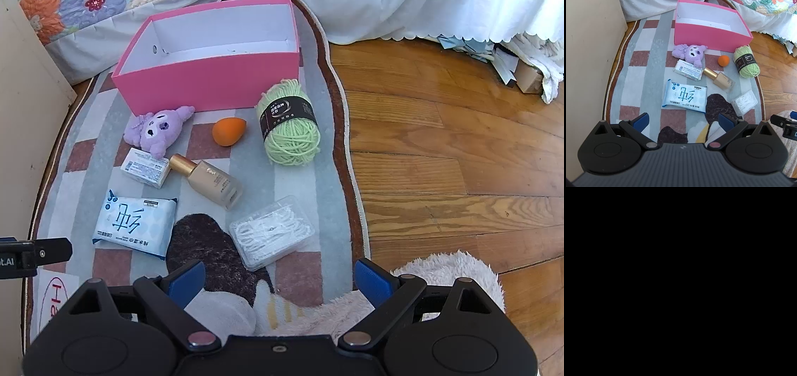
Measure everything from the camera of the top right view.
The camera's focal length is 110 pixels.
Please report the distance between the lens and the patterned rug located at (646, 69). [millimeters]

341 mm.

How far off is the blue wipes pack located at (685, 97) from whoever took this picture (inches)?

11.8 in.

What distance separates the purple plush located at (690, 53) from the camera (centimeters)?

33.3 cm.

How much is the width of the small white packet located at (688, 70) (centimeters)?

4.5 cm.

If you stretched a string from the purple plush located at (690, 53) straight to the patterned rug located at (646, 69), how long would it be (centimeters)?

15.0 cm.

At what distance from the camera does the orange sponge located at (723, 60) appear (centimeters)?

34.3 cm.

